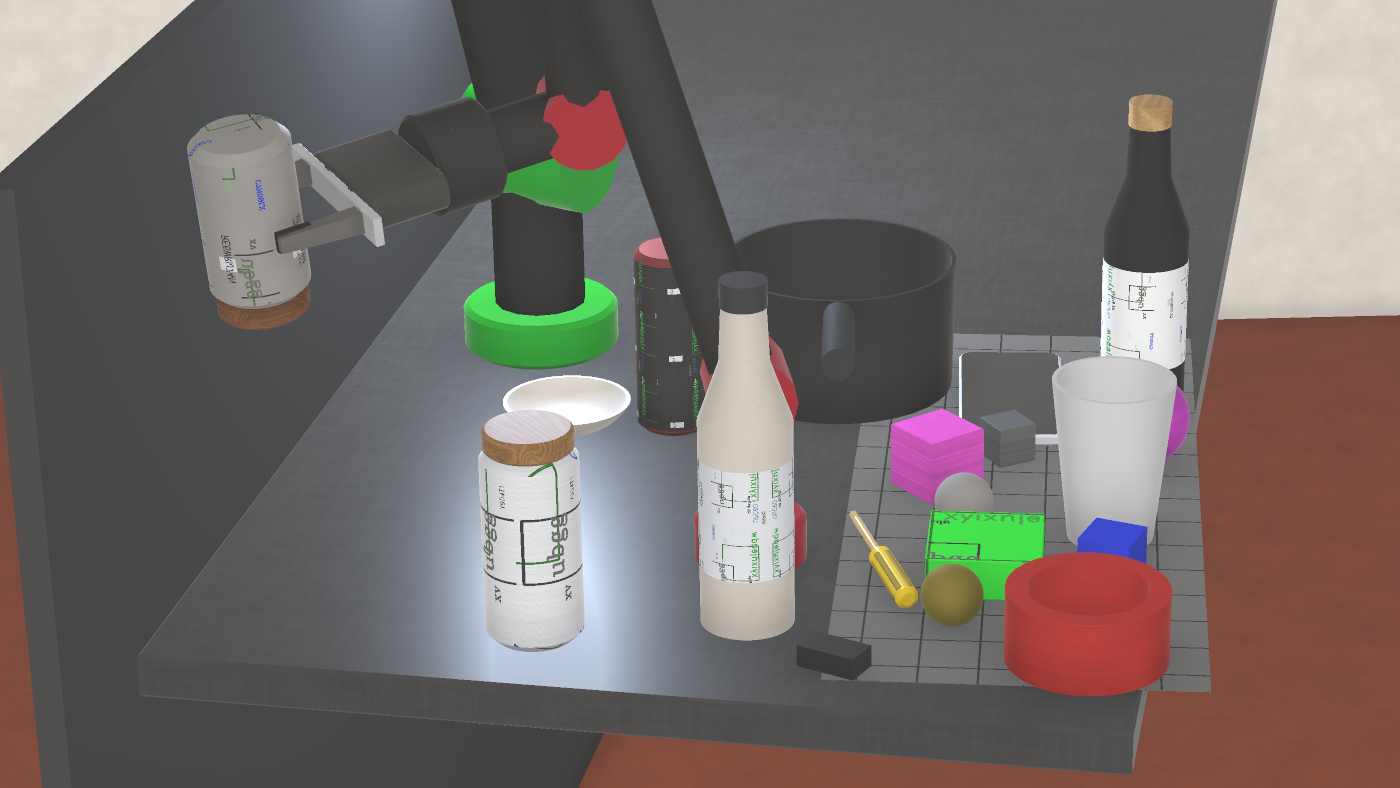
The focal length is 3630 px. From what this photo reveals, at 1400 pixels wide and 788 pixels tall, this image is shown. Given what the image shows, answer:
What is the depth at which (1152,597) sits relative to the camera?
2.214 m

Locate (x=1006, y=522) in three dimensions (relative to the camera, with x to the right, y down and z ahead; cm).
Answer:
(20.0, 8.4, 236.5)

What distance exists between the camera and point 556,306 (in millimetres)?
2698

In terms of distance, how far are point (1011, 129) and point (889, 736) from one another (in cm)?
109.8

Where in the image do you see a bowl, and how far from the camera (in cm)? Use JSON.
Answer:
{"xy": [572, 400], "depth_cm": 262.2}

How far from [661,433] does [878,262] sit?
0.244 m

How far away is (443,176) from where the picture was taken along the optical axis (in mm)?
2265

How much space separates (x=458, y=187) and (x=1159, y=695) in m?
1.847

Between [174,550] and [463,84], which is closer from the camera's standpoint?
[174,550]

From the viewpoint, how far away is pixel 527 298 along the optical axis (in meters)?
2.695

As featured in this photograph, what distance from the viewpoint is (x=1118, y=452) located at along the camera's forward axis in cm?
234.7

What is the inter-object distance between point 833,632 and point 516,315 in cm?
51.5

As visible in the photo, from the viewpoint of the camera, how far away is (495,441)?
7.275 feet

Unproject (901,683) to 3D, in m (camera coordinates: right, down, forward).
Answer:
(0.123, 0.177, 2.220)

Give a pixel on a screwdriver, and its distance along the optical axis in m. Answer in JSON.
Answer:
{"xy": [888, 568], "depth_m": 2.333}

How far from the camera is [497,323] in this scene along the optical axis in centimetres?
268.8

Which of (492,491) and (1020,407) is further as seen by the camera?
(1020,407)

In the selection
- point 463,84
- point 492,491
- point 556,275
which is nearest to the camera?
point 492,491

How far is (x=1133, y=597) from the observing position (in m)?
2.255
